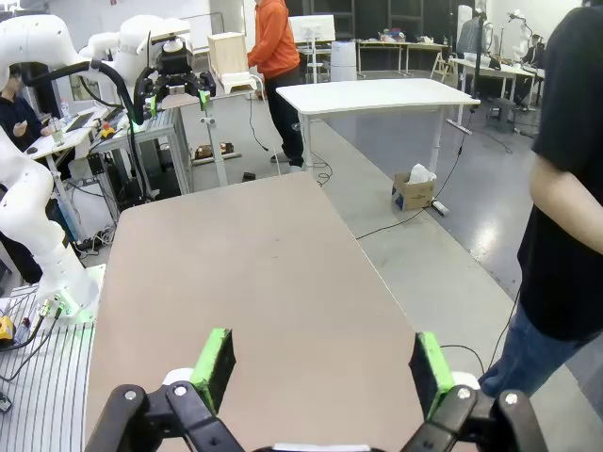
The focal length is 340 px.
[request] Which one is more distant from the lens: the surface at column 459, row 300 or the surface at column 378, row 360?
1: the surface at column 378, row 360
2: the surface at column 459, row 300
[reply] 2
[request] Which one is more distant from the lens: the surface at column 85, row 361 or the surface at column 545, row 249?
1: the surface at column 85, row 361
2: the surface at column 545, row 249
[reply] 1
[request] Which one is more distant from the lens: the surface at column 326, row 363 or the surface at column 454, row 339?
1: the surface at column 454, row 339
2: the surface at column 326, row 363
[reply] 1
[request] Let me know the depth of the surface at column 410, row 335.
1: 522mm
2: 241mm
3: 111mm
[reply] 1
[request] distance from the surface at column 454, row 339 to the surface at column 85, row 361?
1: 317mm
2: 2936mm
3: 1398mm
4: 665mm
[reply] 3
